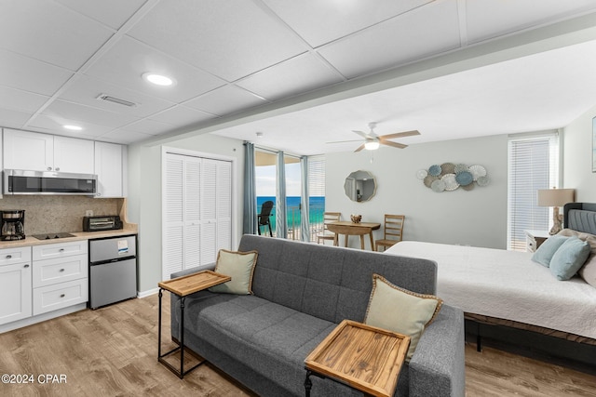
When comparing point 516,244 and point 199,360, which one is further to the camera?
point 516,244

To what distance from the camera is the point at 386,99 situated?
9.59 ft

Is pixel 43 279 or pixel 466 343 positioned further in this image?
pixel 43 279

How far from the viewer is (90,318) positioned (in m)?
3.16

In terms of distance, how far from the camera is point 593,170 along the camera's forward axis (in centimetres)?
309

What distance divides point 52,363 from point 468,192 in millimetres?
5992

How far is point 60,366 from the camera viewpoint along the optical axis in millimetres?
2264

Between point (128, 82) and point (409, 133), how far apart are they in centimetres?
294

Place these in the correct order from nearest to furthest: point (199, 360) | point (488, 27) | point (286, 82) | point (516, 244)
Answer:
point (488, 27) < point (286, 82) < point (199, 360) < point (516, 244)

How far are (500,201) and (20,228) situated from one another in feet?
22.7

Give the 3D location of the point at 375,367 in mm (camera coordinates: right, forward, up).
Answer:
(334, 1146, -728)

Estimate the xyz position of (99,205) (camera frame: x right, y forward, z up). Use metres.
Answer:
(-2.97, 3.98, -0.10)

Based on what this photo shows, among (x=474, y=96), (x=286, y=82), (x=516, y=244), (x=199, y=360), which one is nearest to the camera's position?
(x=286, y=82)

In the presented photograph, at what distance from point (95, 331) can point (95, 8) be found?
3.09 metres

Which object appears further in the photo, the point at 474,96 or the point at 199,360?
the point at 474,96

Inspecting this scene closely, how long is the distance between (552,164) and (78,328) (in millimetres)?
6965

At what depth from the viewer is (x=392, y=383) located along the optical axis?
104cm

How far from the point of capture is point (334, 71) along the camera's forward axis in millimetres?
1756

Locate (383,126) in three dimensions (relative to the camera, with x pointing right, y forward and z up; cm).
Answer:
(127, 399, 107)

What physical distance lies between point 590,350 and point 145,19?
142 inches

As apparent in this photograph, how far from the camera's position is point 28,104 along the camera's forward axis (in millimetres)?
2281

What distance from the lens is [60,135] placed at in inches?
133

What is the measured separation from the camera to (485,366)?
2.20 meters
